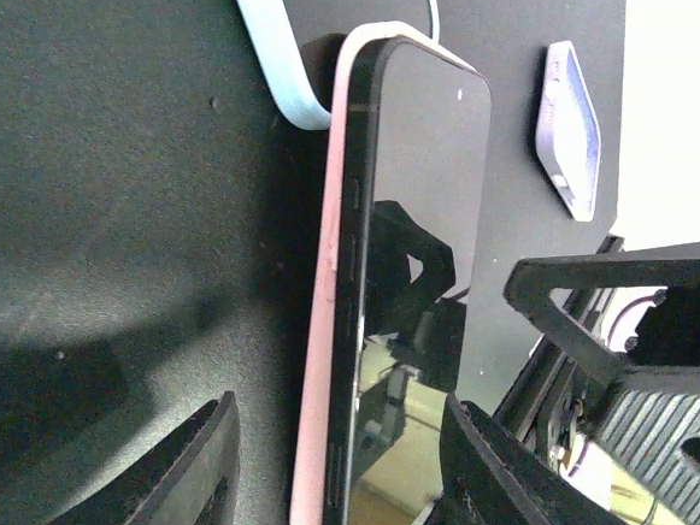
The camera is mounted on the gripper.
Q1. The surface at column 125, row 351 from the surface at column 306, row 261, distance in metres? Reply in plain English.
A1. approx 0.055 m

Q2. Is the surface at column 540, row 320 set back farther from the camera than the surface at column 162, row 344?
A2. Yes.

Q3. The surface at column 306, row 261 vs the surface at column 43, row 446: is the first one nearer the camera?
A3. No.

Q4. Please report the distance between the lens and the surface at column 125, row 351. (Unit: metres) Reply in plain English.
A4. Close to 0.092 m.

